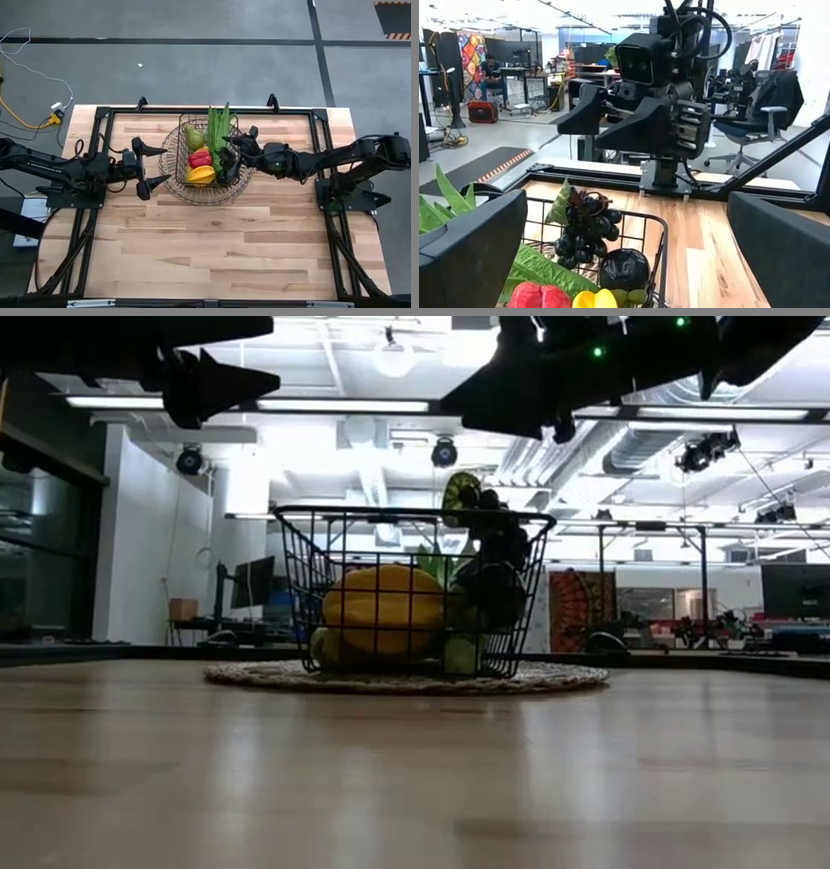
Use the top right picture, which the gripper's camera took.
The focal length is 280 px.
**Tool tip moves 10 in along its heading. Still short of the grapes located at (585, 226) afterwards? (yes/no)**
no

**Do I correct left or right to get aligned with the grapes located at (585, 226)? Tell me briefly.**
In this image, the grapes located at (585, 226) sits on the gripper's left.

